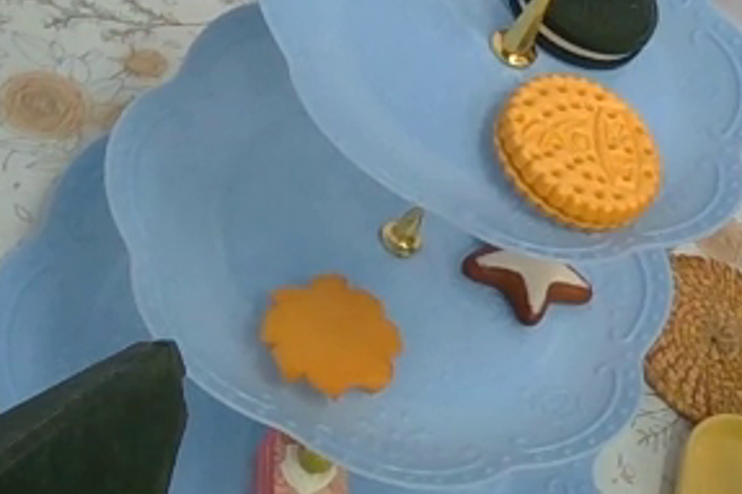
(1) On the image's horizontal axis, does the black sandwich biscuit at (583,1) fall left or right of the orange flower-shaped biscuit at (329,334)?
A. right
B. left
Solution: A
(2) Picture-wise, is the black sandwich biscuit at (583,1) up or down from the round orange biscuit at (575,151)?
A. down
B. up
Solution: B
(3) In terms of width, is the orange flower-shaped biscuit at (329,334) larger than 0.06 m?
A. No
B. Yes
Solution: A
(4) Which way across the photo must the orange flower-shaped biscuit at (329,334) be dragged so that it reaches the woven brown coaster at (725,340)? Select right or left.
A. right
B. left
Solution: A
